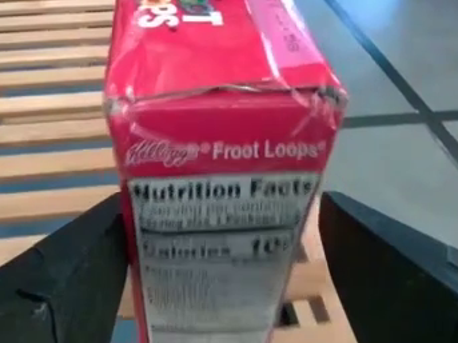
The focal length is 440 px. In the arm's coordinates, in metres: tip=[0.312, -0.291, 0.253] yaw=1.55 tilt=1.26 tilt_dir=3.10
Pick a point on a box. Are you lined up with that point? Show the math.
Box: at (226, 95)
Going straight down, the gripper lands at: (236, 211)
Offset right in the picture ≈ -0.009 m
Offset up in the picture ≈ -0.012 m, after correcting for the viewing angle (in raw pixels, the point is above the landing spot)
Picture right, in the arm's axes = (cos(yaw), sin(yaw)) = (cos(1.55), sin(1.55)) = (0.021, 1.000)
Picture up, in the arm's axes = (-sin(yaw), cos(yaw)) = (-1.000, 0.021)
Move = offset right × picture right + offset up × picture up = -0.009 × (0.021, 1.000) + (-0.012) × (-1.000, 0.021) = (0.012, -0.009) m
Target = tip + move = (0.312, -0.291) + (0.012, -0.009) = (0.324, -0.300) m
Distance to move = √(0.012² + (-0.009)²) = 0.015 m
Lined up (within 0.02 m)? 0.015 < 0.02, so yes
